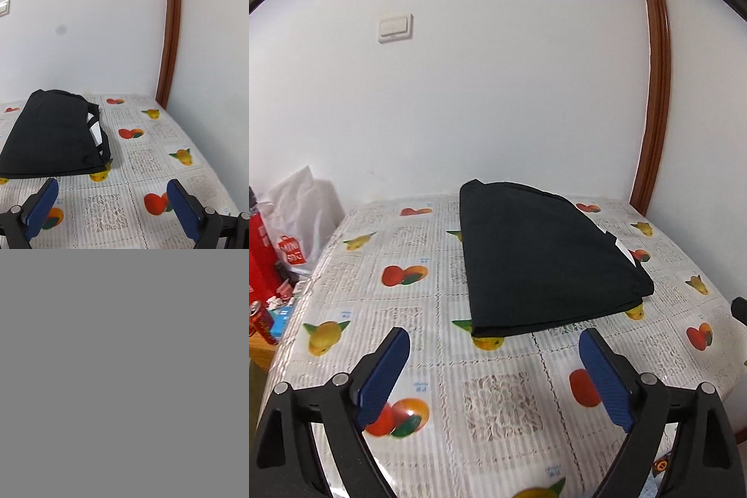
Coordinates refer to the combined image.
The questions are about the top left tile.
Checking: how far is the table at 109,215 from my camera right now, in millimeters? 229
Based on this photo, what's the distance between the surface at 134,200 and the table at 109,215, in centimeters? 6.0
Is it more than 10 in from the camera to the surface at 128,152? yes
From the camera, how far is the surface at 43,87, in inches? 24.2
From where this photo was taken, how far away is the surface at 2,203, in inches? 7.5
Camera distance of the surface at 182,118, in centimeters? 61.6
